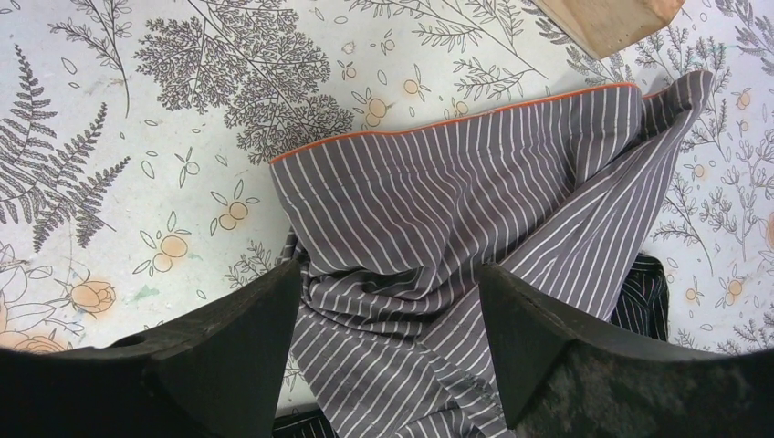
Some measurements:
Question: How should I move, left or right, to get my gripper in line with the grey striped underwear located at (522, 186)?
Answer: right

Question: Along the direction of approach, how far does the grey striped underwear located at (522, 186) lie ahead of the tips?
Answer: 3.2 in

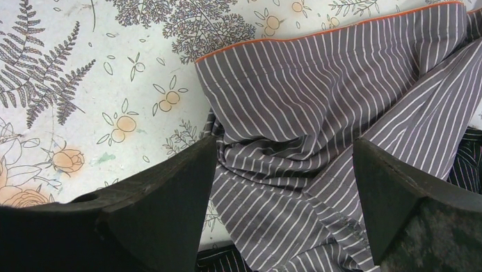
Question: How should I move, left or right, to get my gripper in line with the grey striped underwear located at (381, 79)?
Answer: right

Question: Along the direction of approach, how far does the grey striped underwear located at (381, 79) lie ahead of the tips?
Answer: 3.5 in

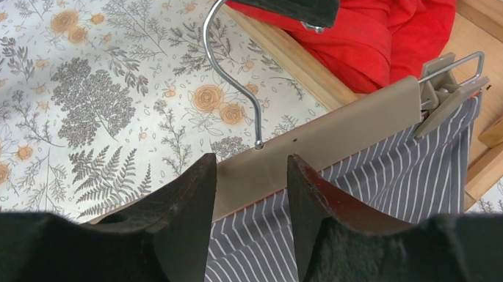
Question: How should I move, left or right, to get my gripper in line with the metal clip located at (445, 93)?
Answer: right

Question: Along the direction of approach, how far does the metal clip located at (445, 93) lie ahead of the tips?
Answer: 2.0 in

